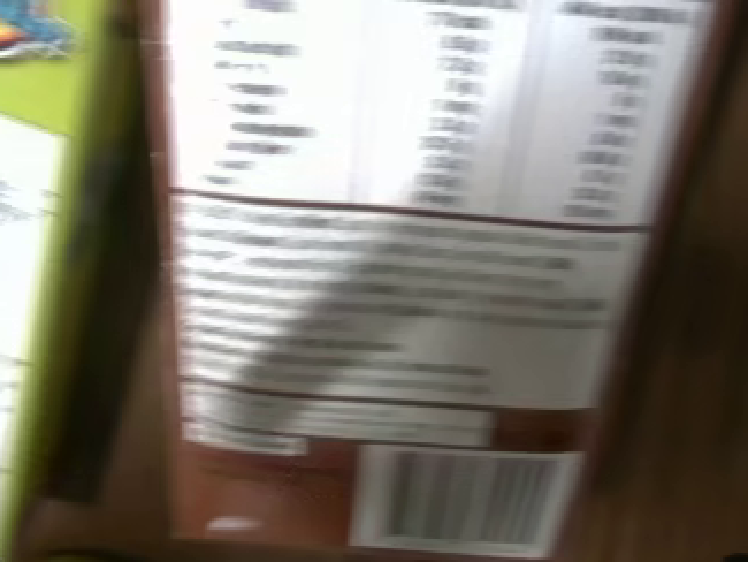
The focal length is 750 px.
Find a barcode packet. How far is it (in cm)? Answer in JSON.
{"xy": [422, 70], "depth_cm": 9.8}
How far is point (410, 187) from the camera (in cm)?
10.6
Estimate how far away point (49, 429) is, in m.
0.162
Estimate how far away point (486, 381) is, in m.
0.123
